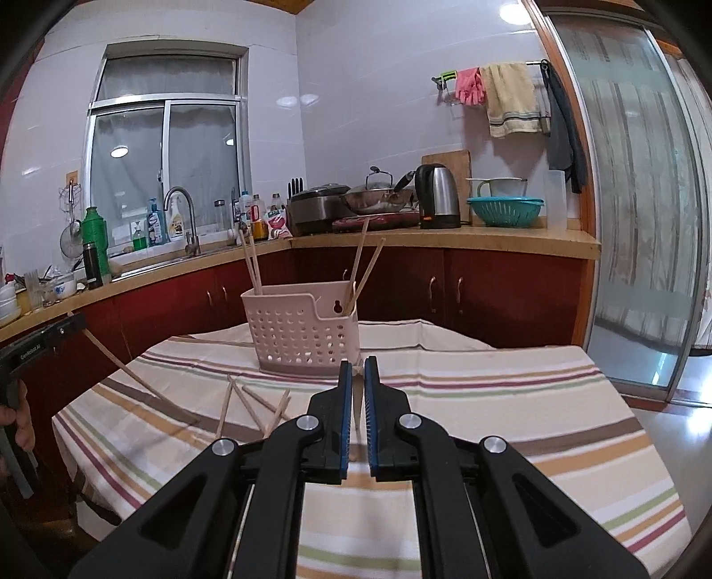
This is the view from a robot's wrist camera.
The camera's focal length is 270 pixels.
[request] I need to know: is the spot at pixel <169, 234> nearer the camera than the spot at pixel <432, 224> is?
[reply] No.
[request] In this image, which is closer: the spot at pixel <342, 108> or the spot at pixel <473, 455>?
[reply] The spot at pixel <473, 455>.
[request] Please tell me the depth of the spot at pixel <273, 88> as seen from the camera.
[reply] 147.3 centimetres.
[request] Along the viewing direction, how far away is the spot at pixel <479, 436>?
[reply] 26.6 centimetres.
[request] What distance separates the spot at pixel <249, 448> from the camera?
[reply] 6.8 centimetres.
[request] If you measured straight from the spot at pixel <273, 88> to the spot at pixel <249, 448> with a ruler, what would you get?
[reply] 218.7 centimetres.
